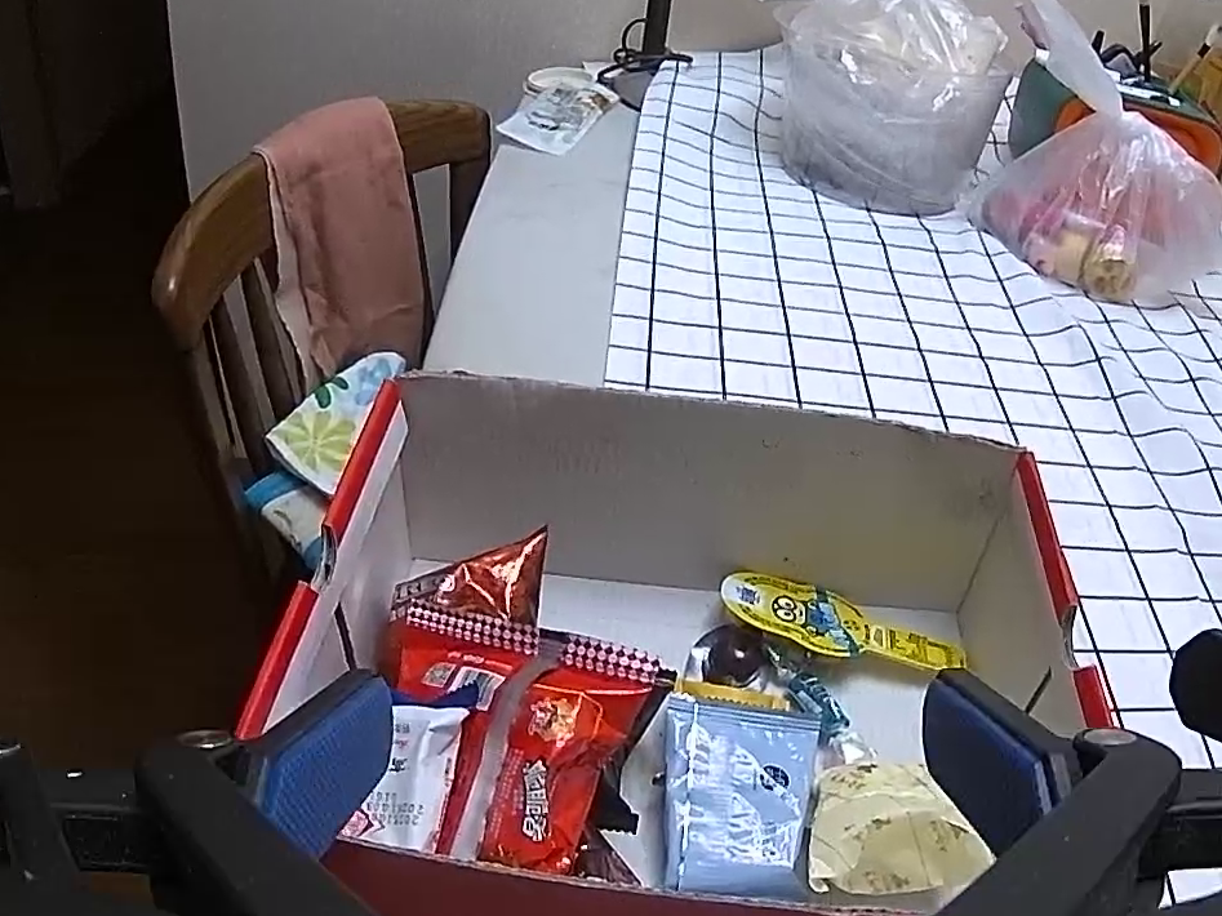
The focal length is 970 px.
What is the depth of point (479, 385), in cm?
39.6
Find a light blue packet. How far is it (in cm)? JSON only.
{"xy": [737, 777], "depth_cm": 34.5}
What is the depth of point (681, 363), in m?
0.605
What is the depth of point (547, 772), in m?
0.285
